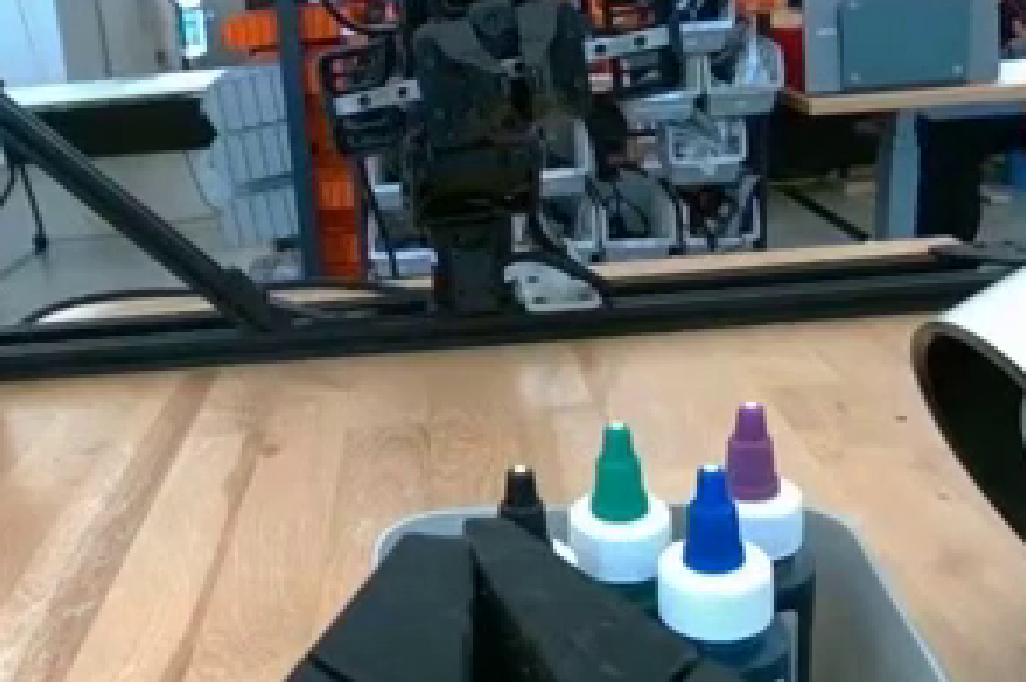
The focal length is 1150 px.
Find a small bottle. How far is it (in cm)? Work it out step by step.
Position in the image: (716, 571)
Opposite edges: (661, 603), (771, 582)
Apparent span = √((771 − 661)² + (603 − 582)²) = 112 px
Physical span ≈ 2.8 cm
Depth = focal length × physical span / apparent span = 1150 × 2.8 / 112 = 28.8 cm
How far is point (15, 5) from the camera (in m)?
4.541
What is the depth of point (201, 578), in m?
0.497
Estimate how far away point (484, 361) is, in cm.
71.8
